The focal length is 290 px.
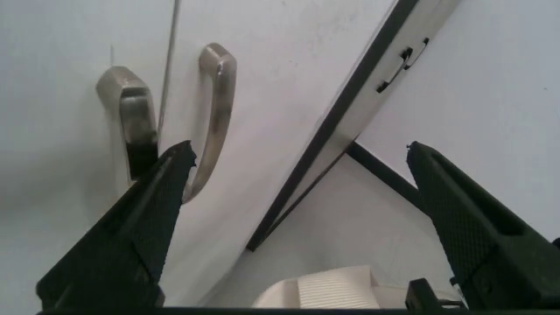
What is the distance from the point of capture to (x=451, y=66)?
35.61 inches

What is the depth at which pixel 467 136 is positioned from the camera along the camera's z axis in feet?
3.179

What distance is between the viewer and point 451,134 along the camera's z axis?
0.994 m

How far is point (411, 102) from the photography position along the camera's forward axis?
3.326 ft

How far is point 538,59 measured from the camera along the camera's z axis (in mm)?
792

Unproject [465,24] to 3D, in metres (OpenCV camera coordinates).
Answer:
(0.552, -0.401, 0.834)

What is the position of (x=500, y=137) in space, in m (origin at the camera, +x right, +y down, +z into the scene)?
(0.721, -0.072, 0.920)

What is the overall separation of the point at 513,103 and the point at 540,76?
92 millimetres

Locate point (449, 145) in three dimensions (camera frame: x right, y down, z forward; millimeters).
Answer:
(609, -51, 1013)

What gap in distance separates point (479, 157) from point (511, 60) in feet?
1.049

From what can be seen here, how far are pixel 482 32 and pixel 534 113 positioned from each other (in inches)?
11.46

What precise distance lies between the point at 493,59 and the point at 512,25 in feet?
0.301

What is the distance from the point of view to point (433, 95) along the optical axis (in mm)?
967

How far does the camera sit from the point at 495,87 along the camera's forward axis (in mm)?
868

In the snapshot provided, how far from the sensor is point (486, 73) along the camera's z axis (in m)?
0.865

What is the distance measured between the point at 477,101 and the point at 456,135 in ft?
0.418

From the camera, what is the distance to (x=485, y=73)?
0.868 m
